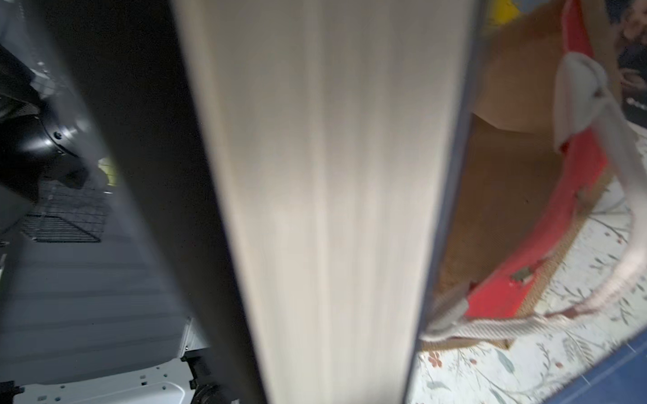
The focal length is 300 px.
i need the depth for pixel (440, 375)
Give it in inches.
15.0
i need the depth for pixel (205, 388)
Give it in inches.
19.8
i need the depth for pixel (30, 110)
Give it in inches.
9.6
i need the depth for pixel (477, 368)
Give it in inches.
13.9
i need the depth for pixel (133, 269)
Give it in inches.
27.1
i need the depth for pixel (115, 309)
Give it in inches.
26.9
